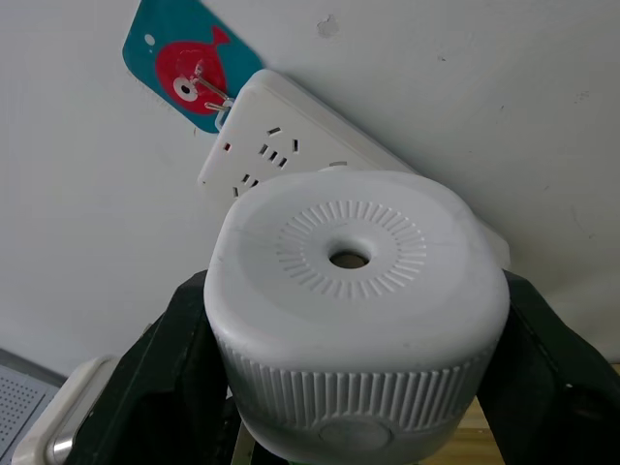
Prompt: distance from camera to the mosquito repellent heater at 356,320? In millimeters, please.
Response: roughly 62mm

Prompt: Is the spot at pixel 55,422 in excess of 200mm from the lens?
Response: nope

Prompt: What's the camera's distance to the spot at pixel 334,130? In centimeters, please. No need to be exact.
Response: roughly 16cm

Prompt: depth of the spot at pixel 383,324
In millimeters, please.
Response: roughly 61mm

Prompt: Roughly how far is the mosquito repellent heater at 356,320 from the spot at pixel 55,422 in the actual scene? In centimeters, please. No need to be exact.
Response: roughly 10cm

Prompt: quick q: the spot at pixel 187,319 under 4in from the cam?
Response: yep

